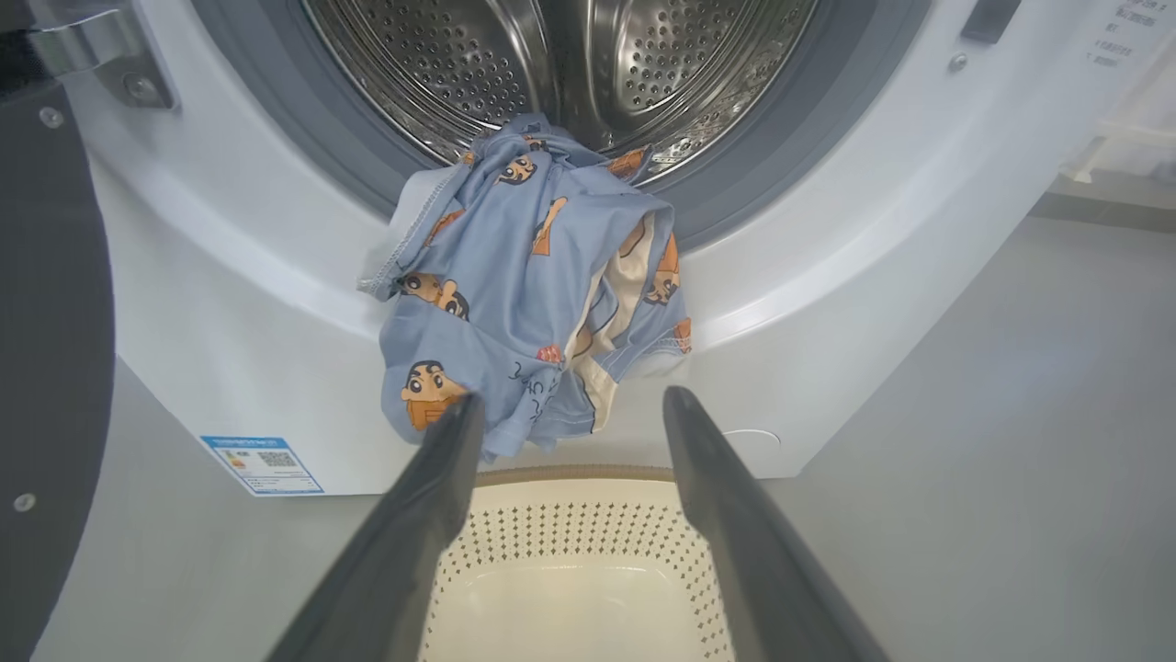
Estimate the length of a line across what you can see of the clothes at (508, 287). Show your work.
Actual size ≈ 15.5 cm
Opposite edges: (391, 311), (678, 254)
Apparent size = √((678 − 391)² + (311 − 254)²) = 293 px
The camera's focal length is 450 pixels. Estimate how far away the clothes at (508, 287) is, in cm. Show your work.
Depth = focal length × actual size / apparent size = 450 × 15.5 / 293 = 23.8 cm
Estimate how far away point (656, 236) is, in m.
0.241
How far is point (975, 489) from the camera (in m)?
0.518
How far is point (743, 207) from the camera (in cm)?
25.4
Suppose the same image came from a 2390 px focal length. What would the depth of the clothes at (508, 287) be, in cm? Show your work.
Depth = focal length × actual size / apparent size = 2390 × 15.5 / 293 = 126.4 cm
